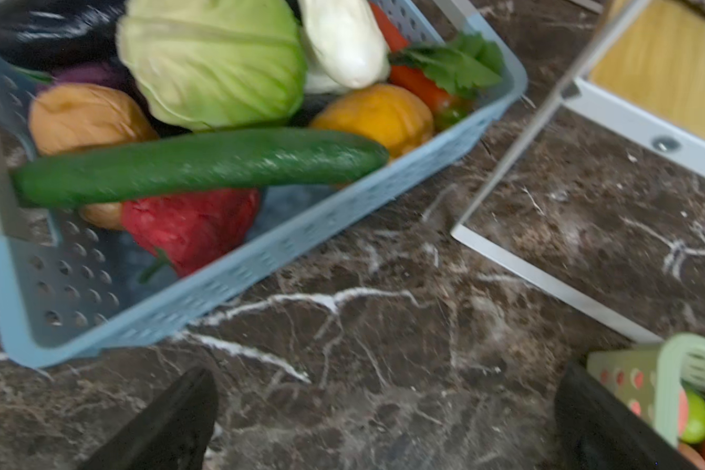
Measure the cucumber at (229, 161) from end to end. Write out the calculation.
Actual size: about 19.6 cm
Edges: (11, 182), (384, 147)
Size in the image = sqrt((384 - 11)^2 + (182 - 147)^2) = 375 px
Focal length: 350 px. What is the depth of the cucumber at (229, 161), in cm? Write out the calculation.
Distance from the camera = focal length * actual size / size in the image = 350 * 19.6 / 375 = 18.3 cm
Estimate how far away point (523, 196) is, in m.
0.286
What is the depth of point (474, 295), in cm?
25.4
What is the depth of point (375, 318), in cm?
24.3
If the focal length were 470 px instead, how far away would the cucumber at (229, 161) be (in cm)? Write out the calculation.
Distance from the camera = focal length * actual size / size in the image = 470 * 19.6 / 375 = 24.6 cm
